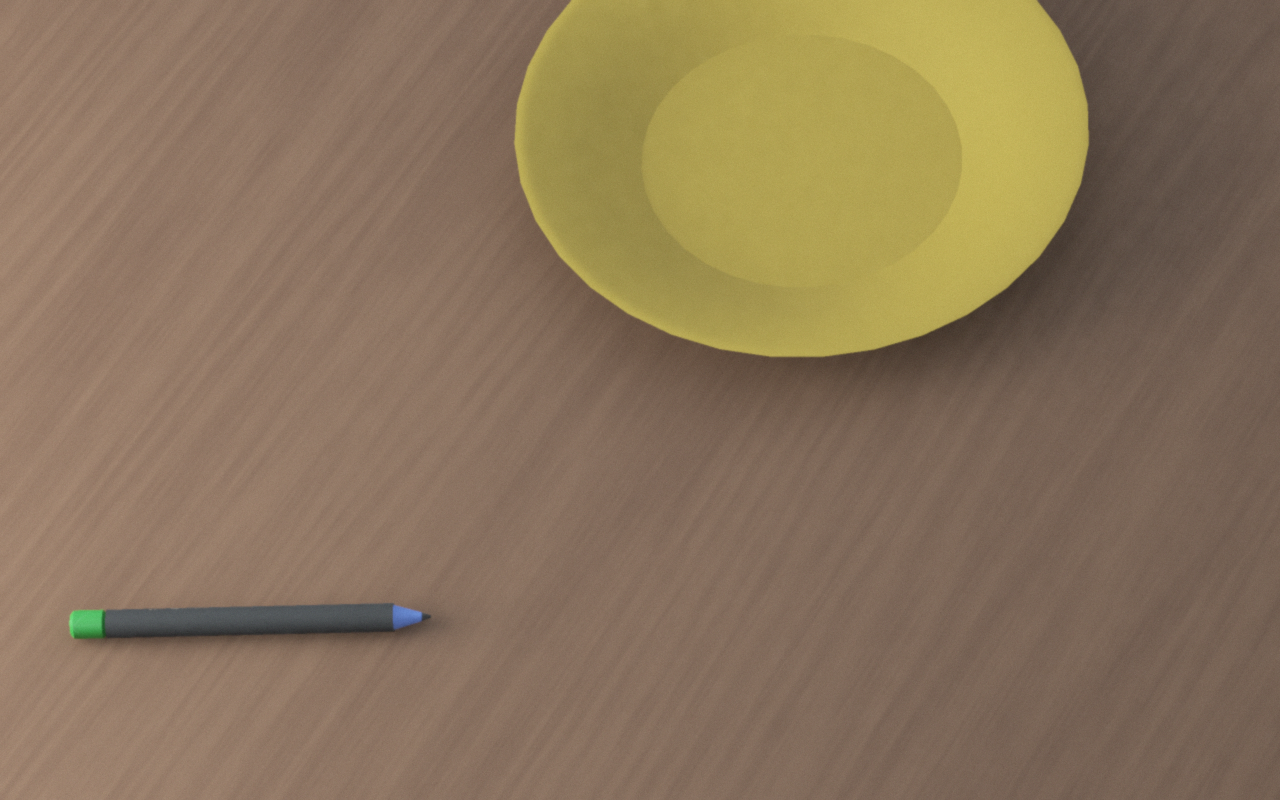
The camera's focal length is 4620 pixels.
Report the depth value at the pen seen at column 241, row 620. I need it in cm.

Approx. 130cm.

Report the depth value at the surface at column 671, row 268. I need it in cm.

Approx. 136cm.

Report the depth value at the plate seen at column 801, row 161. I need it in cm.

Approx. 139cm.

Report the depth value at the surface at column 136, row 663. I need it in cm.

Approx. 130cm.

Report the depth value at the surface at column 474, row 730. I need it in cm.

Approx. 128cm.

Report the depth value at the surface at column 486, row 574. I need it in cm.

Approx. 131cm.

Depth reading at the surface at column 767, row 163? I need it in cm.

Approx. 139cm.

